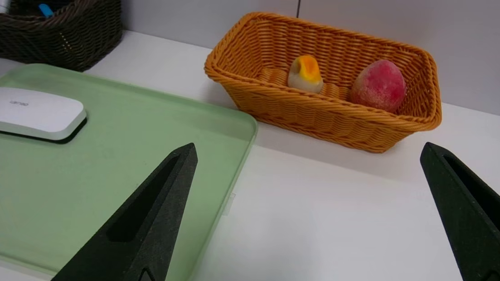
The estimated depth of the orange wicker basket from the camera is 48.1 cm.
